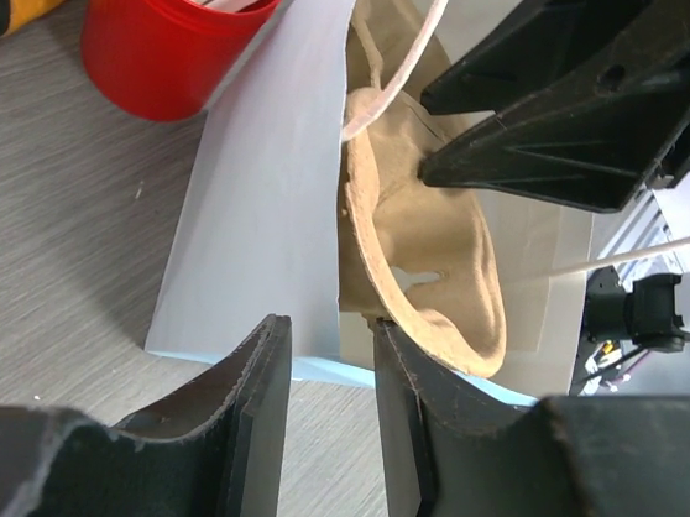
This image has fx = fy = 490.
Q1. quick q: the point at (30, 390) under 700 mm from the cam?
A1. yes

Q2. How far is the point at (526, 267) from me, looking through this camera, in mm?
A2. 270 mm

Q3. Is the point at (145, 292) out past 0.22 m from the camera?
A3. yes

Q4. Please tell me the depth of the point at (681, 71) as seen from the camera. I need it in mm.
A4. 141 mm

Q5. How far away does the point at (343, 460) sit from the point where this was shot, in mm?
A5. 439 mm

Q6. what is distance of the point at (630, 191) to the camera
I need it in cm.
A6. 18.1 cm

